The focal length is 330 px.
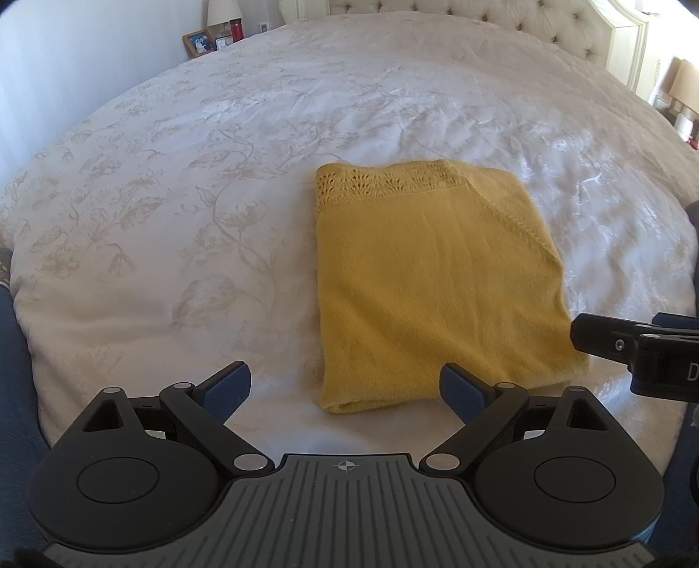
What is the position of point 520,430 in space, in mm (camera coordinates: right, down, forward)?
(53, 41, 83)

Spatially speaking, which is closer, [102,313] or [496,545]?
[496,545]

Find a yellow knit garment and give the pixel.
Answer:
(432,279)

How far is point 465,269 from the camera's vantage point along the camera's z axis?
24.5cm

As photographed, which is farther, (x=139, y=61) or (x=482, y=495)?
(x=139, y=61)

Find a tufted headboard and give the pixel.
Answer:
(502,13)

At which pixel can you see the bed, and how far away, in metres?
[218, 184], 0.356 metres

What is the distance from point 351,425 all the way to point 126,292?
23.2 centimetres

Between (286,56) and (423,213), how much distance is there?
78.8 cm

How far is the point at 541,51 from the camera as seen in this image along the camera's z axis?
699 mm

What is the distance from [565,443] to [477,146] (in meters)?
0.441

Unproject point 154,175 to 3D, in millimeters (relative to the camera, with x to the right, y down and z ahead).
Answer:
(-259, -160, 365)

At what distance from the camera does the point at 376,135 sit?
42.1 centimetres

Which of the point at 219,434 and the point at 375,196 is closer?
the point at 219,434

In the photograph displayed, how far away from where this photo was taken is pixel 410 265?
0.248 metres

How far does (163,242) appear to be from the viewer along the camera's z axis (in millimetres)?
298

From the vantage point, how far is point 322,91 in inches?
20.59

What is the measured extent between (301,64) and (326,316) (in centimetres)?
74.2

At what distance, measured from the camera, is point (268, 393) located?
21.3 centimetres

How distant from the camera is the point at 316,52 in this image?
29.83 inches
